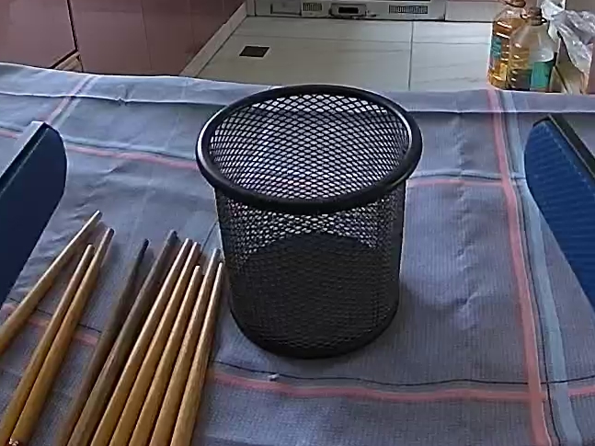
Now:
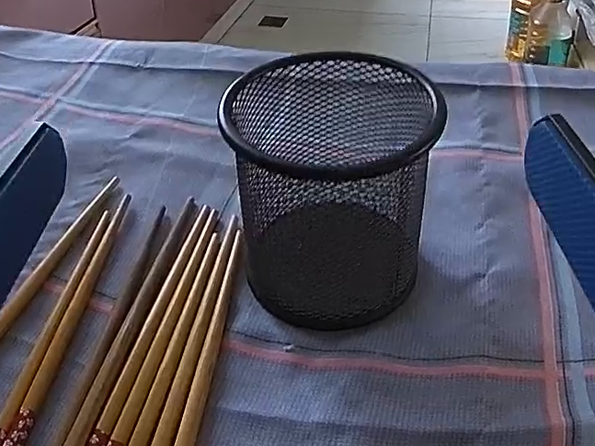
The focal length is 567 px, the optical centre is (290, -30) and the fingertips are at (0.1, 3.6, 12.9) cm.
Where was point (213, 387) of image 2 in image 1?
[199, 416]
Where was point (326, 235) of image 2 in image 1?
[306, 266]
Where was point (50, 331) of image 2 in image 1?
[37, 363]
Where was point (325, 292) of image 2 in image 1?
[306, 322]
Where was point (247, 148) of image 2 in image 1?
[226, 183]
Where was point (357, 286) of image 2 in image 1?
[338, 315]
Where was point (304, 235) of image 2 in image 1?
[285, 267]
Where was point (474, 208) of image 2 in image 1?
[454, 235]
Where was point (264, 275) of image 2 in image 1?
[246, 306]
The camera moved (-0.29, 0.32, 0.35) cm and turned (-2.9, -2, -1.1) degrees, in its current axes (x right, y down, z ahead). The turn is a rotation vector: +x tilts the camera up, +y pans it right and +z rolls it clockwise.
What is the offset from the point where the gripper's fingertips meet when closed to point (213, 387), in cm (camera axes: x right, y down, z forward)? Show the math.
Same point in image 1: (199, 416)
Lens distortion: too large to triangulate
Estimated depth: about 18.2 cm
Right of the camera: about -3.1 cm
Down from the camera: about 16.9 cm
Offset = (right, down, depth) - fingertips = (-3.1, 16.9, 18.2) - (0.1, 3.6, 12.9) = (-3.2, 13.3, 5.3) cm
Is that point where the fingertips would close? no
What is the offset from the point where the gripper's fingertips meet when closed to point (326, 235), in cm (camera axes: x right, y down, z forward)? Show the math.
Same point in image 1: (306, 266)
Lens distortion: too large to triangulate
Estimated depth: about 19.5 cm
Right of the camera: about 1.3 cm
Down from the camera: about 9.9 cm
Offset = (right, down, depth) - fingertips = (1.3, 9.9, 19.5) - (0.1, 3.6, 12.9) = (1.2, 6.3, 6.6) cm
Is that point where the fingertips would close? no
